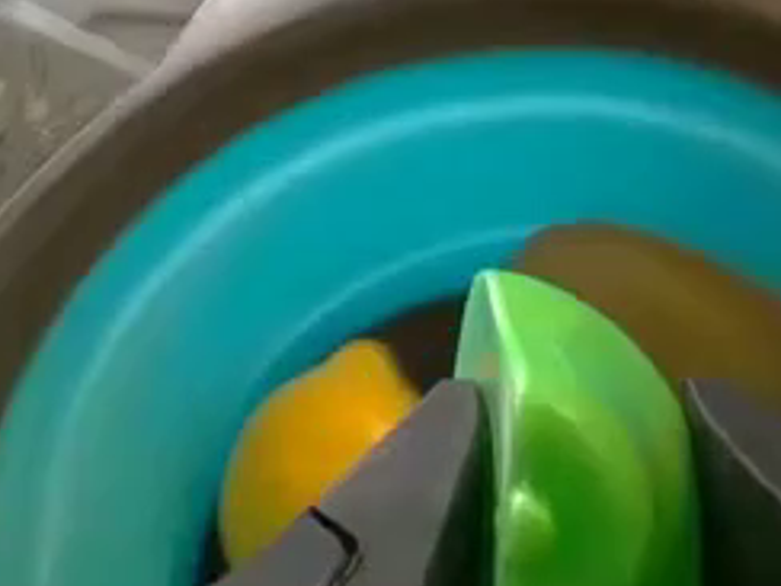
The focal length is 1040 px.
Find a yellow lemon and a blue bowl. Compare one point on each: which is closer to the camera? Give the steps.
Yellow lemon: at (334, 411), depth: about 19.2 cm
Blue bowl: at (334, 222), depth: about 21.6 cm
Comparison: 19.2 < 21.6
Closer: yellow lemon
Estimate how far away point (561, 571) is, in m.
0.085
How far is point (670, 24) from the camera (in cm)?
20.8
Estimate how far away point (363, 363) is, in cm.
20.3
